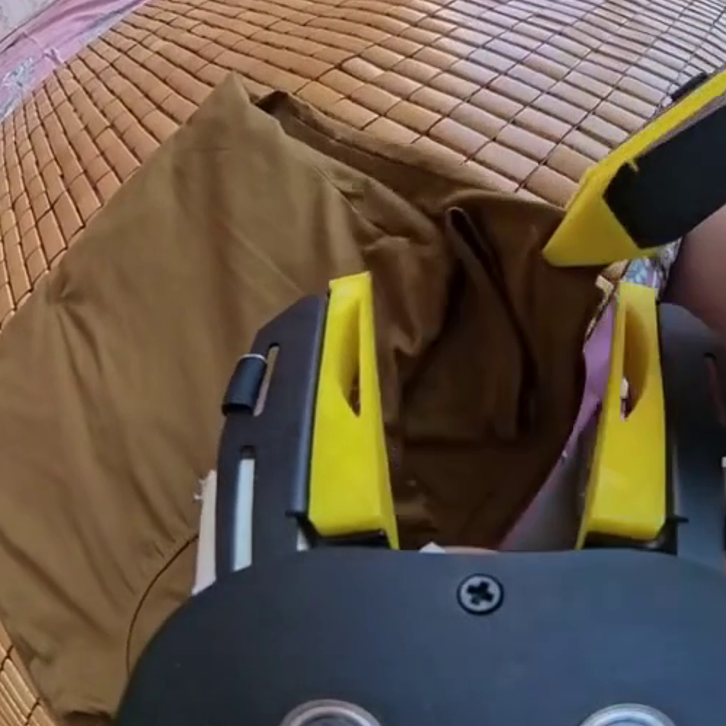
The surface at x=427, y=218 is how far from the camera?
0.238 meters
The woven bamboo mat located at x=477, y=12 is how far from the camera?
0.330 meters
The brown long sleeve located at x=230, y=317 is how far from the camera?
0.256 meters
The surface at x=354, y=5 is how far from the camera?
0.387 meters
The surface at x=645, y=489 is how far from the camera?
0.060 meters
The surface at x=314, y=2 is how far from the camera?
0.415 meters
